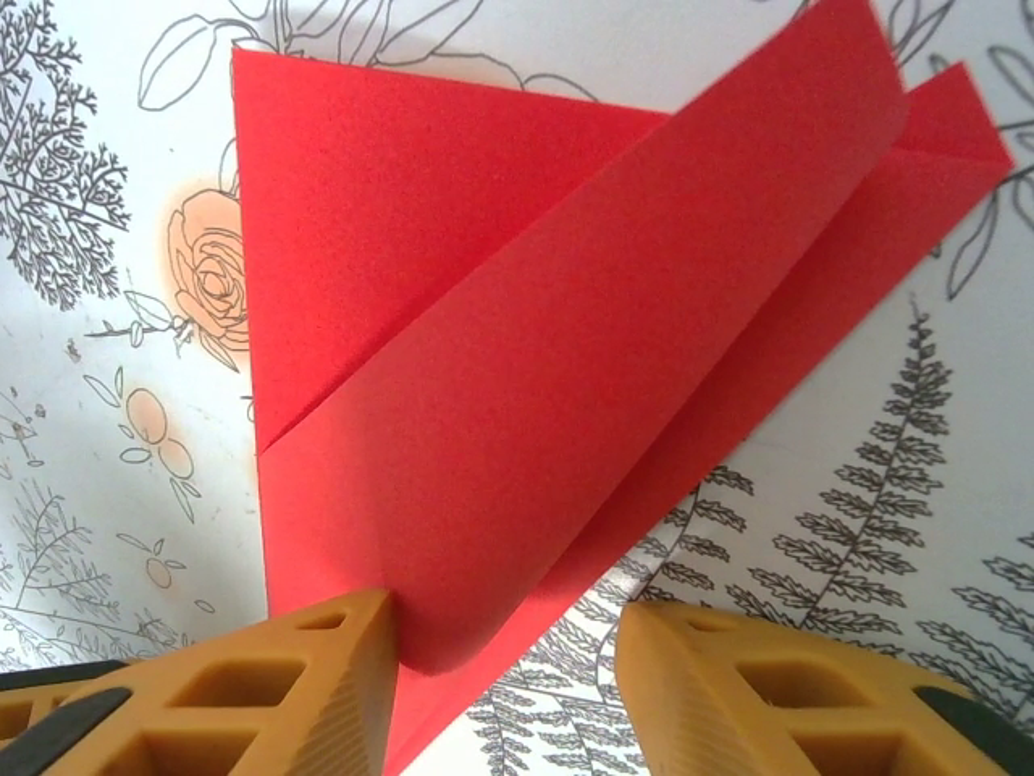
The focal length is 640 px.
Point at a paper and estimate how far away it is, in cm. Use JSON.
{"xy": [458, 435], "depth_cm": 8.3}
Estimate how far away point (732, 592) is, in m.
0.080
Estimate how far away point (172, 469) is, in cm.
12.7
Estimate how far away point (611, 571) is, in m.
0.088
